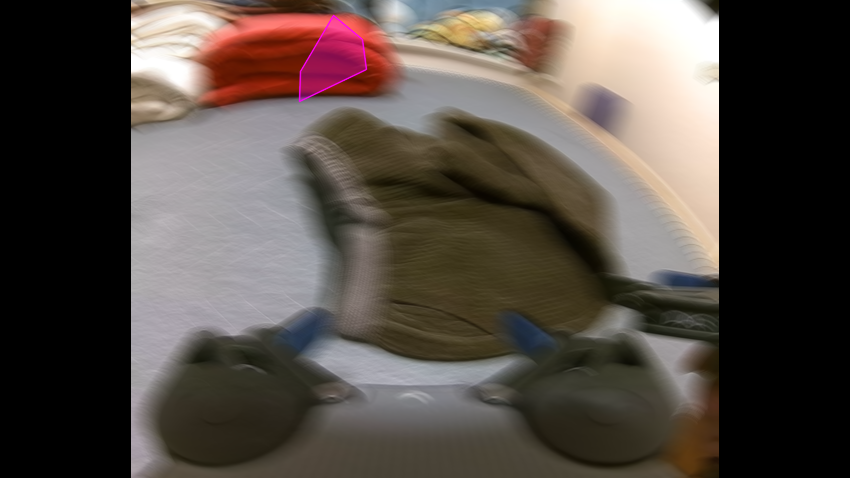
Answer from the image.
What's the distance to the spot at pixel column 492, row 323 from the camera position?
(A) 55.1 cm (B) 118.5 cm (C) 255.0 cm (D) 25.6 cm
D
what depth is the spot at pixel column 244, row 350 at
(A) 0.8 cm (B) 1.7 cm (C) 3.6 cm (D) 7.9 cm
D
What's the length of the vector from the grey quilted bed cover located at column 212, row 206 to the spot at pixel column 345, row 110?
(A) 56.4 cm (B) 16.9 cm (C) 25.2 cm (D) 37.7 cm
C
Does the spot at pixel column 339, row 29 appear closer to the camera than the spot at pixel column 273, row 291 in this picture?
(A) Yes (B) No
B
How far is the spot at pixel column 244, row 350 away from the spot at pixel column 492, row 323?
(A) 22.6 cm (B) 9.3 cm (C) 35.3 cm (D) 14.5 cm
A
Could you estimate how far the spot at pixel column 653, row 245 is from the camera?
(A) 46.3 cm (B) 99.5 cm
A
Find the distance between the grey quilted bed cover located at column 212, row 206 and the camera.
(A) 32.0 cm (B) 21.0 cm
A
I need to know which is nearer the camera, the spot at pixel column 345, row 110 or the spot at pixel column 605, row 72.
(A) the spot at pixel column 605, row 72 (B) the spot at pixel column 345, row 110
B
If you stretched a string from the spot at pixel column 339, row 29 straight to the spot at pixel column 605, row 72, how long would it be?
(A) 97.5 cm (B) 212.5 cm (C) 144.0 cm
C
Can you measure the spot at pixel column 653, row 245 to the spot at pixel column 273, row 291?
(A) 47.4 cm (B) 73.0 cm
B
